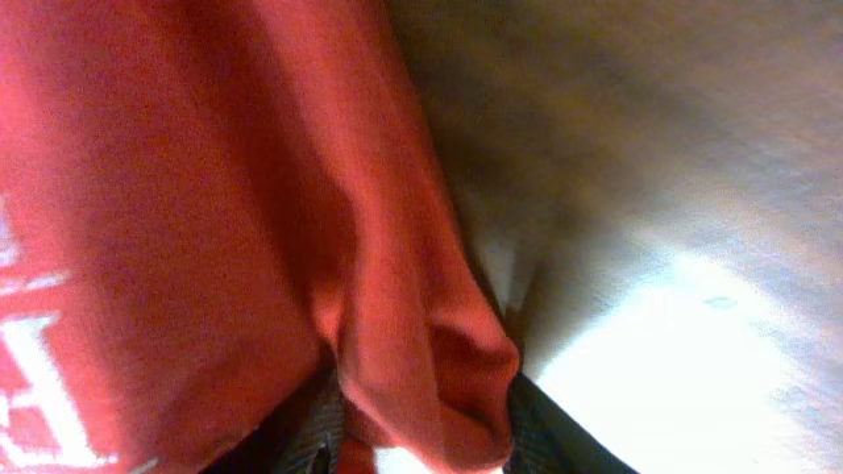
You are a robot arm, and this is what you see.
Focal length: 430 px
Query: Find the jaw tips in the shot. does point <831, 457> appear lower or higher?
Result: Lower
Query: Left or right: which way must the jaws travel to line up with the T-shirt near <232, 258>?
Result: Left
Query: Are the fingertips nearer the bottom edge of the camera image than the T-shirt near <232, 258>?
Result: Yes
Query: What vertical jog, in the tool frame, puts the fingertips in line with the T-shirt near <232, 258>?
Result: Up: 31 mm
